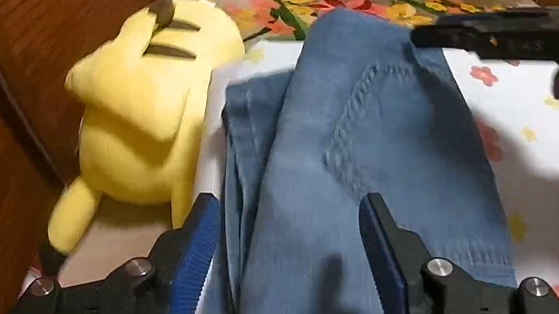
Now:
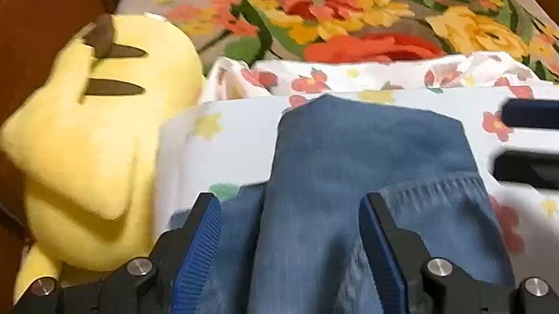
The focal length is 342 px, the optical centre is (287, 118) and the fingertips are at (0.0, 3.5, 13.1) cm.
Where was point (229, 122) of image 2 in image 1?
[270, 53]
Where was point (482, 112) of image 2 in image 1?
[471, 66]
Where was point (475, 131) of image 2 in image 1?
[464, 78]
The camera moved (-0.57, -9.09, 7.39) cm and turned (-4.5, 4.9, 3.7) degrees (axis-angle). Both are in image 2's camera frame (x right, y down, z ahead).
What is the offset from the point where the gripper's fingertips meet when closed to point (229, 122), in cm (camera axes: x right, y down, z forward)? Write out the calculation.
Same point in image 1: (270, 53)
Lens distortion: small
With the camera's turn undone = (270, 53) rotated by (4.5, -4.9, -3.7) degrees = (235, 26)
Shift in y = 26 − 122 = -96 px
Pixels from centre = 26 − 118 = -92 px
Depth = (focal length × move down − pixels from centre × move ahead) / shift = (342 × (-9.09) − (-92) × 7.39) / (-96) = (-3108.78 − (-679.88)) / (-96) = -2428.9 / (-96) = 25.3 cm
Right of the camera = (x − centre x) × depth / focal length = (229 − 287) × 25.3 / 342 = -4.3 cm
Down from the camera = (y − centre y) × depth / focal length = (122 − 118) × 25.3 / 342 = 0.3 cm
Offset = (right, down, depth) − fingertips = (-4.3, 0.3, 25.3) − (0.0, 3.5, 13.1) = (-4.3, -3.2, 12.2) cm
Would the fingertips close on that exact spot? no
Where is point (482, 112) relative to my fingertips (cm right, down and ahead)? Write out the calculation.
Same point in image 1: (471, 66)
Lens distortion: too large to triangulate
Depth ≈ 26.3 cm
Right of the camera ≈ 17.0 cm
Down from the camera ≈ -0.5 cm
Offset = (right, down, depth) − fingertips = (17.0, -0.5, 26.3) − (0.0, 3.5, 13.1) = (17.0, -4.0, 13.2) cm
Would the fingertips close on that exact spot? no
